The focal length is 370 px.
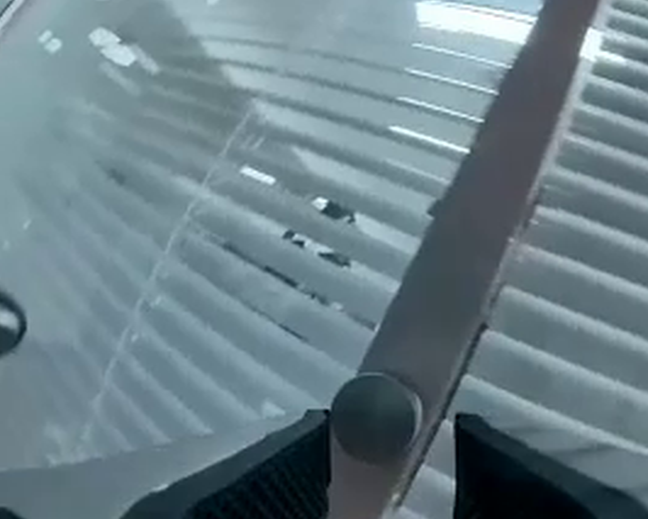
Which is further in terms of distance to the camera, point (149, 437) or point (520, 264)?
point (149, 437)

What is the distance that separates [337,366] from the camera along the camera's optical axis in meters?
0.162

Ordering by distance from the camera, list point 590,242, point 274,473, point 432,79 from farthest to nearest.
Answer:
point 432,79, point 590,242, point 274,473

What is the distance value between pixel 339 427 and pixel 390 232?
88mm

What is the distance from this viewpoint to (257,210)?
209mm

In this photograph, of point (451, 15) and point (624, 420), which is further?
point (451, 15)

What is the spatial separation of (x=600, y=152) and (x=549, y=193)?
0.032 metres

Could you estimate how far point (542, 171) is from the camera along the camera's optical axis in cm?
12.6

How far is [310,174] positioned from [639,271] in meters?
0.163

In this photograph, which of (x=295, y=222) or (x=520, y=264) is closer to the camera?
(x=520, y=264)

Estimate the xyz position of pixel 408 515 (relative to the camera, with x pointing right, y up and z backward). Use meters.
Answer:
(0.029, -0.097, -0.123)

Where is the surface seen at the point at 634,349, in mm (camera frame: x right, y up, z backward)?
(110, -35, -103)

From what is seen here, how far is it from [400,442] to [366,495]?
29 millimetres

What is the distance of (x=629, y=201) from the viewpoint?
0.379 feet

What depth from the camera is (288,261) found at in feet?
0.625

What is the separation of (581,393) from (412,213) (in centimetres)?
10.3

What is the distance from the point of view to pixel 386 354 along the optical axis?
0.431 ft

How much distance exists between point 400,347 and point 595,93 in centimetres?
14.5

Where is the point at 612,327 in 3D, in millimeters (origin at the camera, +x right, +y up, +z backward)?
(104, -27, -109)

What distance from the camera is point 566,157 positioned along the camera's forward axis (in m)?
0.130

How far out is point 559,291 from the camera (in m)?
0.121

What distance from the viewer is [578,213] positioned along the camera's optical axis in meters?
0.124

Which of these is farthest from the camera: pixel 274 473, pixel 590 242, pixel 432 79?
pixel 432 79
